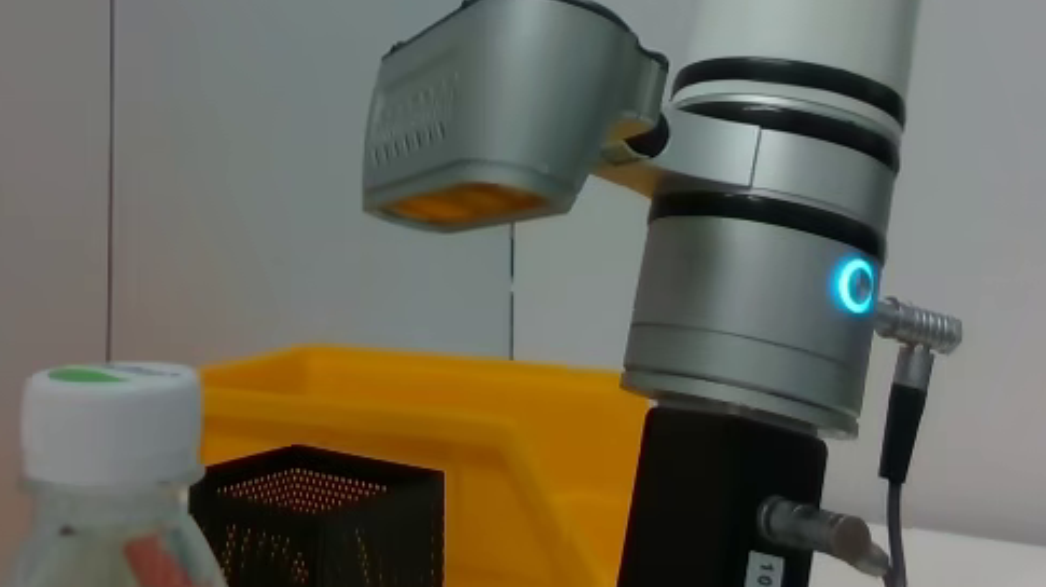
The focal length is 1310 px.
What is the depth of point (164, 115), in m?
0.668
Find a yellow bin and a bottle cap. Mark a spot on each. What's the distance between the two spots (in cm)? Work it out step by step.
Yellow bin: at (546, 501), depth: about 49.2 cm
Bottle cap: at (115, 426), depth: about 22.9 cm
Difference in the image plane: about 13.2 cm
Depth difference = 49.2 - 22.9 = 26.3 cm
Distance = sqrt(difference in the image plane^2 + depth difference^2) = sqrt(13.2^2 + 26.3^2) = 29.4 cm
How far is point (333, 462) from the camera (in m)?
0.491
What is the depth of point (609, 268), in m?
0.936
